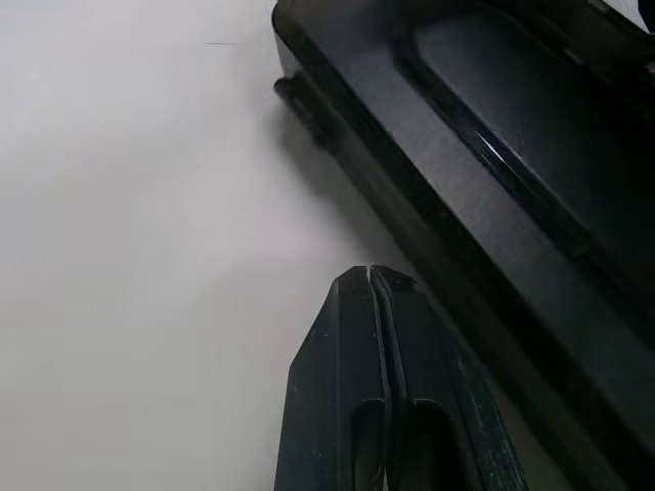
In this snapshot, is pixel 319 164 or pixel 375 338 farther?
pixel 319 164

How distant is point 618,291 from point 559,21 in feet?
0.250

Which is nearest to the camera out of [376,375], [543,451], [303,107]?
[376,375]

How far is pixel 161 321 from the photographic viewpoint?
10.3cm

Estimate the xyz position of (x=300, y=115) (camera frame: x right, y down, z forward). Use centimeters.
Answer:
(-0.8, -3.7, 11.4)

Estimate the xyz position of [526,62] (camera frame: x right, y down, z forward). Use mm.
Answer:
(51, -48, 103)

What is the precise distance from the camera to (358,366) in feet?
0.205

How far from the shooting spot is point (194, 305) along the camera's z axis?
10.4 cm

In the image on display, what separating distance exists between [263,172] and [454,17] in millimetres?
67

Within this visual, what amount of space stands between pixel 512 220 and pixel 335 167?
55 millimetres

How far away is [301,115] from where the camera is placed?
4.47 inches

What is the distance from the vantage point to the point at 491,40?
10.5 cm

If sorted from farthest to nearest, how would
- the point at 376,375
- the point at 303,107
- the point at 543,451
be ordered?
the point at 303,107, the point at 543,451, the point at 376,375

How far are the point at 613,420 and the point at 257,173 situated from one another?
0.101 metres

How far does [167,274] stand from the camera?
10.8 centimetres

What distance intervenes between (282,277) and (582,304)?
0.067m

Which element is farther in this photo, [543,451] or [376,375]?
[543,451]

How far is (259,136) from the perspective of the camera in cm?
12.5

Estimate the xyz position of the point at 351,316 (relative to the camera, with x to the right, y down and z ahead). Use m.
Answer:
(0.004, 0.012, 0.072)

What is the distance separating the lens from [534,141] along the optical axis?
0.091 metres

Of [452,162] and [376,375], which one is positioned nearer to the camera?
[376,375]

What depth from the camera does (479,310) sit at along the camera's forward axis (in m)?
0.082

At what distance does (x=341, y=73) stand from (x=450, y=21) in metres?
0.036
